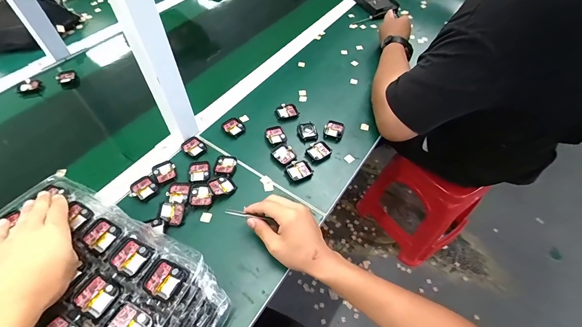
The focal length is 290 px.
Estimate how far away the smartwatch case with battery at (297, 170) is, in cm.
53.6
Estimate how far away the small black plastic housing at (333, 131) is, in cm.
59.9
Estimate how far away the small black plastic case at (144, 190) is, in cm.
50.1
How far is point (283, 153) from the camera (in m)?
0.55
